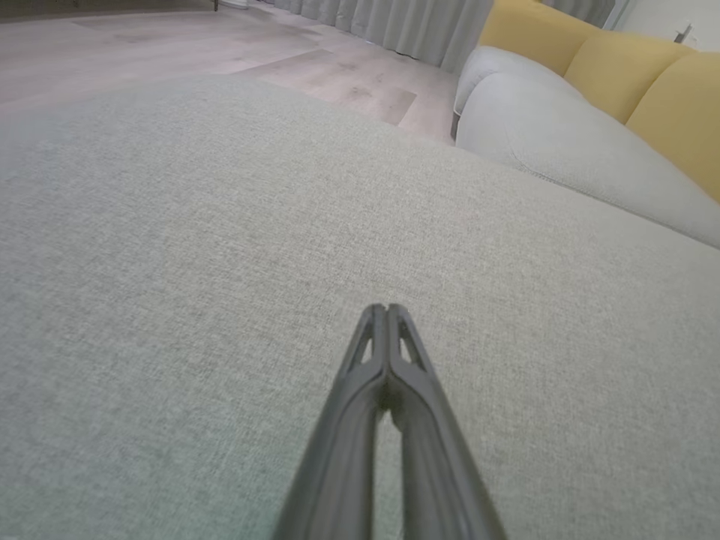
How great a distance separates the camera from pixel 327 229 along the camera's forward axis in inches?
8.85

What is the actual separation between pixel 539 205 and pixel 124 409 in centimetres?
33.8

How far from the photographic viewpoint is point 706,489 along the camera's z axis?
15.2cm

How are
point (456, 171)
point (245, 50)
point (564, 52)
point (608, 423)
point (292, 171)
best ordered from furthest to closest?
point (564, 52) → point (245, 50) → point (456, 171) → point (292, 171) → point (608, 423)

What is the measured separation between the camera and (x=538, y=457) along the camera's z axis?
149 mm

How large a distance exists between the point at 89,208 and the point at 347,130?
23.8 centimetres

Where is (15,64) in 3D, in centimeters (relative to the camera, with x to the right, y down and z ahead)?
(-108.6, -65.0, 118.4)

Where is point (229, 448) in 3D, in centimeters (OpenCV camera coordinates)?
(-4.8, 6.5, 13.4)

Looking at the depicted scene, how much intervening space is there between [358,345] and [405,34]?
12.627ft

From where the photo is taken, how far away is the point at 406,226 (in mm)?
247

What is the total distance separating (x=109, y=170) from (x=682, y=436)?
1.150 feet

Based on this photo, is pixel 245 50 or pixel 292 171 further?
pixel 245 50

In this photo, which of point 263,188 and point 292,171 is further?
point 292,171

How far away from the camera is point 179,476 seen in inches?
4.92

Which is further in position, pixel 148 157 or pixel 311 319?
pixel 148 157

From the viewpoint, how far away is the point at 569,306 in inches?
8.70

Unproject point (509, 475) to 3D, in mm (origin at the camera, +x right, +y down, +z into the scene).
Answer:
(61, 85, 143)

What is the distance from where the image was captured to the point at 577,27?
2287 millimetres

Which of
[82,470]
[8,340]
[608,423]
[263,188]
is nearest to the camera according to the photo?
[82,470]

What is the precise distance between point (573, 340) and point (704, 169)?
3.686 ft

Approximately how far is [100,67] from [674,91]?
1.99m

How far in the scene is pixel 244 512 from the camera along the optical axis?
0.12 m

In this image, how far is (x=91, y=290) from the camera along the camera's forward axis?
164 mm
